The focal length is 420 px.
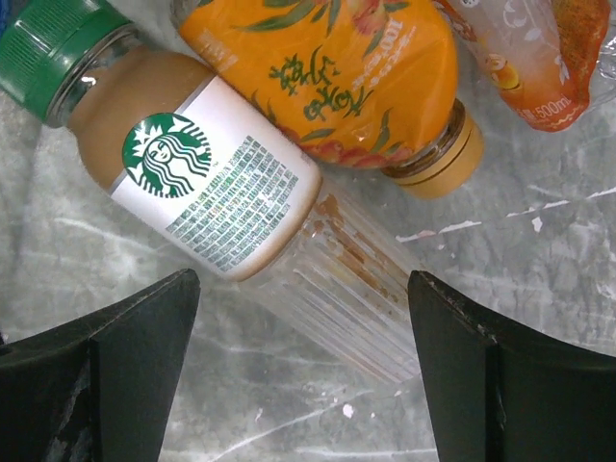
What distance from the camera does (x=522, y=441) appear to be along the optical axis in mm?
66

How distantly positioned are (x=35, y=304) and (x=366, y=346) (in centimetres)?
12.8

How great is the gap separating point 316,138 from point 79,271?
108mm

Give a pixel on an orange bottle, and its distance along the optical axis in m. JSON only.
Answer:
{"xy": [356, 57], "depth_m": 0.121}

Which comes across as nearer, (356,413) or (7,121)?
(7,121)

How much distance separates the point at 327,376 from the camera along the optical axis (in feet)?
0.678

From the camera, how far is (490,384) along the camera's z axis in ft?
0.254

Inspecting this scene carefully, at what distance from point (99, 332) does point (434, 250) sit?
16.0 cm

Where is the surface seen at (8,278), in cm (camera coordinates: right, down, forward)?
(-11.3, 1.8, 15.9)

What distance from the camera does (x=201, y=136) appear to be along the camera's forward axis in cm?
11.7

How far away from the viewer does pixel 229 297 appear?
0.604 ft

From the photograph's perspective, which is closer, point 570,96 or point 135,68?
point 135,68

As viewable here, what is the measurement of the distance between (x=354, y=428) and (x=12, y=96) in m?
0.204

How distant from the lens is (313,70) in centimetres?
12.2

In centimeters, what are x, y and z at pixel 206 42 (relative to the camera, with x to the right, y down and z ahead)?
(-2.8, -5.2, 11.6)

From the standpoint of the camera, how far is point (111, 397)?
91 mm

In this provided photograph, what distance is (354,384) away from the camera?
0.212 m

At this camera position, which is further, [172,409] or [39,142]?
[172,409]
